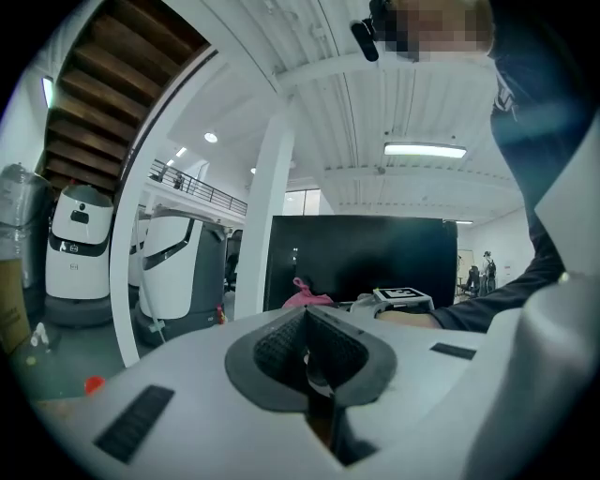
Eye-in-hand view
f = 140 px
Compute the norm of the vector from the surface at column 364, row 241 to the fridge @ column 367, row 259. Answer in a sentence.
I'd say 3.3 centimetres.

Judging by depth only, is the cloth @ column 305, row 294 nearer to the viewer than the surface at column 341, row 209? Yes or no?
yes

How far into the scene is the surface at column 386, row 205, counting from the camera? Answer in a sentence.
It's roughly 406.0 centimetres from the lens.

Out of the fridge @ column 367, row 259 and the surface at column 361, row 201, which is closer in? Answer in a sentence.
Pretty sure it's the fridge @ column 367, row 259.

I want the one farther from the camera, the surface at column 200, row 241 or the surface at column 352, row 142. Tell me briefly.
Probably the surface at column 352, row 142.

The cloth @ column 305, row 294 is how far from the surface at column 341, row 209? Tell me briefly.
About 465.4 centimetres.

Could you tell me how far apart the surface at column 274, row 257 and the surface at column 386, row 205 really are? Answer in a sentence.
The distance is about 475.8 centimetres.

